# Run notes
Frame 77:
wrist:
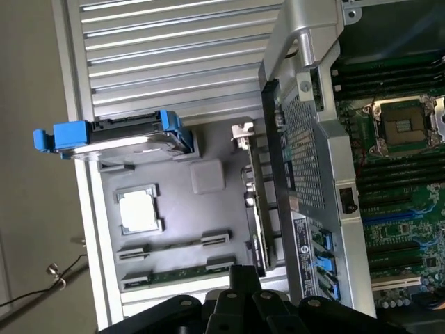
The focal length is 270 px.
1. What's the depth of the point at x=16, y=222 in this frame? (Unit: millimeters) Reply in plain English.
Its depth is about 1207 mm.
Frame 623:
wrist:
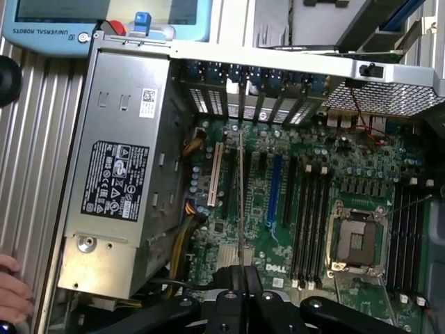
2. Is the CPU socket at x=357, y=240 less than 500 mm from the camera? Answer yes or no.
yes
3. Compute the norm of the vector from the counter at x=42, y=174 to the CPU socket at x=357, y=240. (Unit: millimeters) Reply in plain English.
Best guess: 461 mm.
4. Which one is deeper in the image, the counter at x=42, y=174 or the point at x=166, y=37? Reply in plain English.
It would be the counter at x=42, y=174.
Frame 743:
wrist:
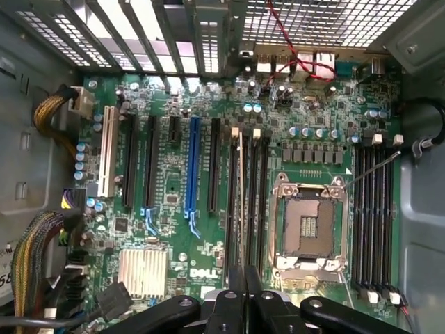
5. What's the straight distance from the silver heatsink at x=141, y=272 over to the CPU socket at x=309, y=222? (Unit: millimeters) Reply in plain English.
About 167 mm, straight-line.
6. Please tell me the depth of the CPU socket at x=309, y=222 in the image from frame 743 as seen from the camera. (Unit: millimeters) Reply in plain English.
The camera is 267 mm from the CPU socket at x=309, y=222 in the image from frame 743.
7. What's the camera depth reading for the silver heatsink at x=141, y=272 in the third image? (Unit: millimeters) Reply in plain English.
257 mm.
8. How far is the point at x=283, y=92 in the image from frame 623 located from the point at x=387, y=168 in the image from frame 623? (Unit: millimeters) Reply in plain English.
Roughly 202 mm in a straight line.
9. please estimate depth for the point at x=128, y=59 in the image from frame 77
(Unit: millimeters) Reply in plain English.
Close to 391 mm.
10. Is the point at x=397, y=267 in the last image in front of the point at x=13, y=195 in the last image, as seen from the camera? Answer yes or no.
no
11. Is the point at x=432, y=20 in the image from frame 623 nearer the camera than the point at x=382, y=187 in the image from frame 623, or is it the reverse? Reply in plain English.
The point at x=432, y=20 in the image from frame 623 is closer to the camera.
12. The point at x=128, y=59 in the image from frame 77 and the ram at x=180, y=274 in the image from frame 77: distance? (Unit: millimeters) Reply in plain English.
They're about 308 mm apart.
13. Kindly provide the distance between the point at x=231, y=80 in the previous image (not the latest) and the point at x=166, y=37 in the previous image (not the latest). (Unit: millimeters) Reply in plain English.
I get 77 mm.
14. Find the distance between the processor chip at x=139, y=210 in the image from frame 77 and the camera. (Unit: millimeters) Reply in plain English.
The depth is 357 mm.
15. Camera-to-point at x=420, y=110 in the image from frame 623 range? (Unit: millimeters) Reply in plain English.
Depth: 314 mm.
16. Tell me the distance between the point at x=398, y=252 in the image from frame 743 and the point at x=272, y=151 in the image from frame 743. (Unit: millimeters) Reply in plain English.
Looks like 158 mm.
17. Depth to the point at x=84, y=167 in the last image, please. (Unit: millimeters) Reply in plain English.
Around 263 mm.
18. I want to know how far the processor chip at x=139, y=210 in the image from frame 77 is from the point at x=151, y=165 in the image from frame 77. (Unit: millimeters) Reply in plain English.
63 mm
